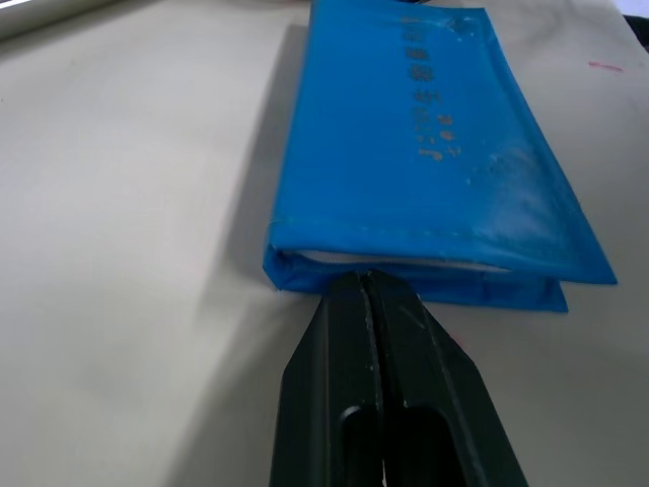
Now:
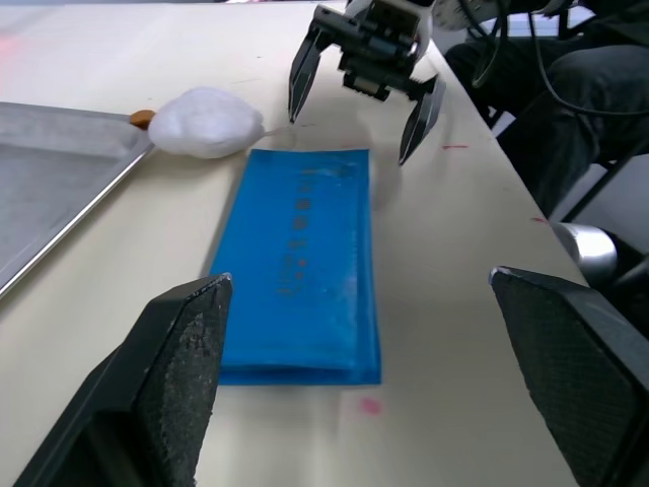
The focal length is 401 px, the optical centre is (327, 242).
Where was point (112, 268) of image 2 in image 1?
[118, 79]
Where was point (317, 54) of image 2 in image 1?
out of view
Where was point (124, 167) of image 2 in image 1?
out of view
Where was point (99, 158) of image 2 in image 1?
out of view
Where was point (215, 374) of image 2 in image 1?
on the gripper
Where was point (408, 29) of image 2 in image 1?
out of view
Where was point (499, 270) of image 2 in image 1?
on the gripper
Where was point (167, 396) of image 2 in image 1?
on the gripper
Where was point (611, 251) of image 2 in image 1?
out of view
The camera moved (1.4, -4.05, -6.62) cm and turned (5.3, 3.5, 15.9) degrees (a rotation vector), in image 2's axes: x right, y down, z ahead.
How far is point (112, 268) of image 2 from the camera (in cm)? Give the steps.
Same point in image 1: (118, 79)
Lens distortion: small
Without the rotation = (118, 79) rotated by (-5.3, -3.5, -15.9) degrees = (60, 182)
Disparity in y = 182 − 268 = -86 px
Pixels from centre = 182 − 242 = -60 px
Depth = (focal length × move down − pixels from centre × move ahead) ÷ disparity = (401 × (-4.05) − (-60) × (-6.62)) ÷ (-86) = (-1624.05 − 397.2) ÷ (-86) = -2021.25 ÷ (-86) = 23.5 cm
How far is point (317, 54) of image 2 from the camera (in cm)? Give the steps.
Same point in image 1: out of view, so can't triangulate
Estimated depth ≈ 28.5 cm
